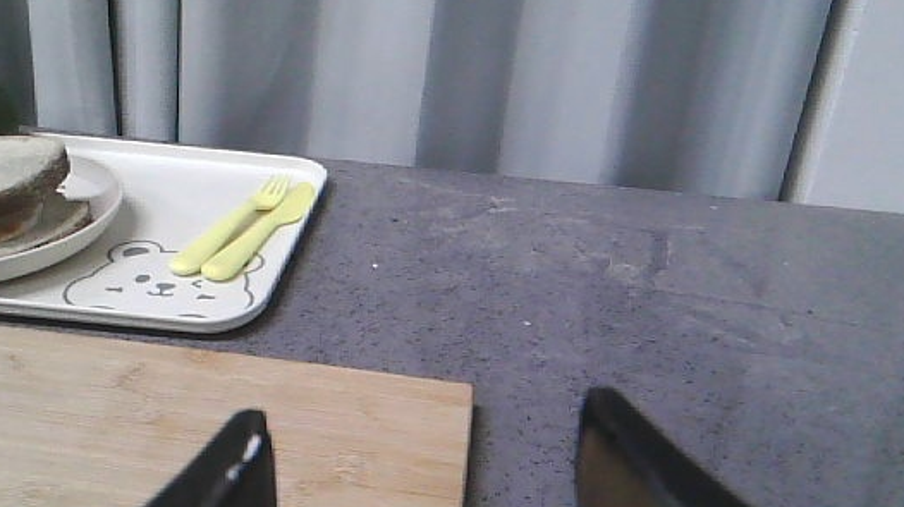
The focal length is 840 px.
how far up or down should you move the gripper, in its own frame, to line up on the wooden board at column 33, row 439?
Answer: Move the gripper 15.1 cm down.
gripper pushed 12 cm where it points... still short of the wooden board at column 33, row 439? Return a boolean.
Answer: True
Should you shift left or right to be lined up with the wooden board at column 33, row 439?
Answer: The wooden board at column 33, row 439? left.
